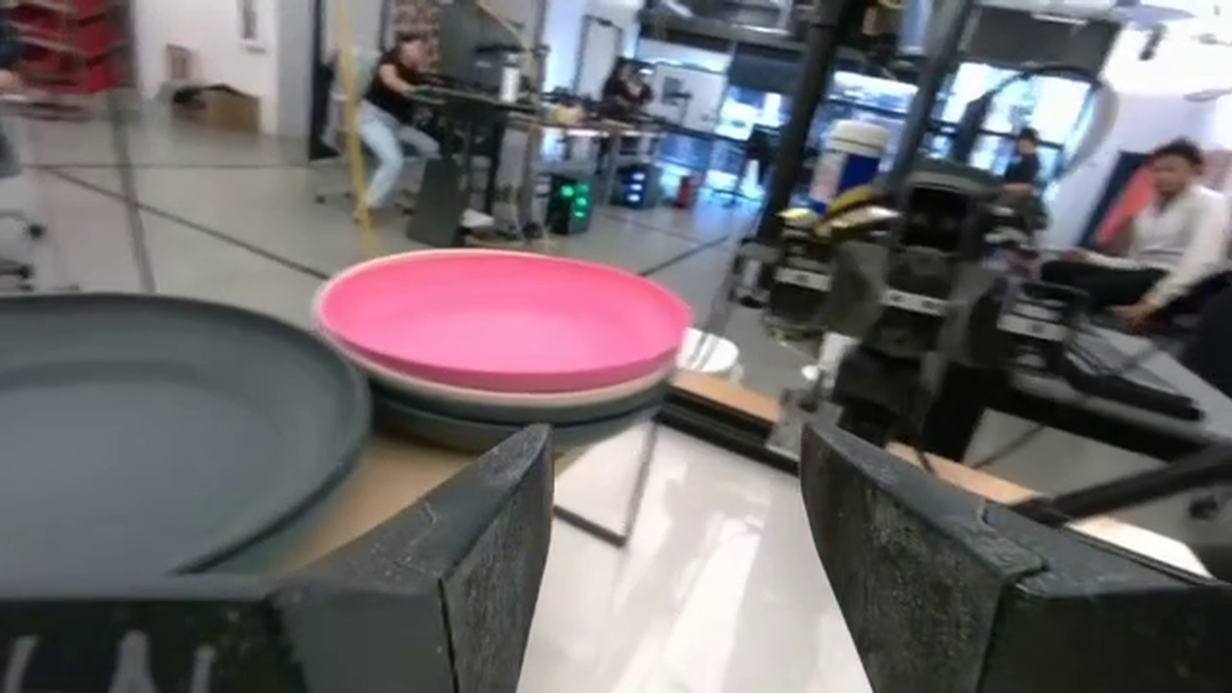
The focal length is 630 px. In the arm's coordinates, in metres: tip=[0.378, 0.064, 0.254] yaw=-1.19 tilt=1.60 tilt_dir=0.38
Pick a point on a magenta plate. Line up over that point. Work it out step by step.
Magenta plate: at (499, 316)
Spot straight below the gripper: below the picture
Gap right in the picture ~ -0.075 m
Gap up in the picture ~ 0.279 m
Picture right, in the arm's axes = (cos(yaw), sin(yaw)) = (cos(-1.19), sin(-1.19)) = (0.372, -0.928)
Picture up, in the arm's axes = (-sin(yaw), cos(yaw)) = (0.928, 0.372)
Move = gap right * picture right + gap up * picture up = -0.075 * (0.372, -0.928) + 0.279 * (0.928, 0.372) = (0.231, 0.173) m
Target = tip + move = (0.378, 0.064) + (0.231, 0.173) = (0.609, 0.237) m
Length of the move = sqrt(0.231**2 + 0.173**2) = 0.289 m
Lined up before the move (within 0.02 m)? 0.289 >= 0.02, so no
